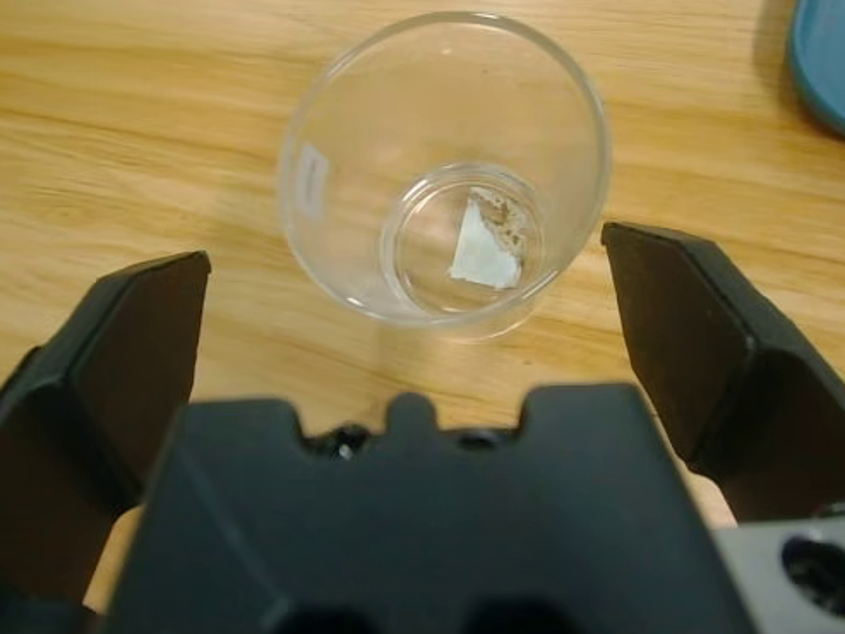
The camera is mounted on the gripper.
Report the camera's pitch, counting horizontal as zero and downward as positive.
around 77 degrees
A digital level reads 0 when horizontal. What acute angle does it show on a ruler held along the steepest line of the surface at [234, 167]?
around 0 degrees
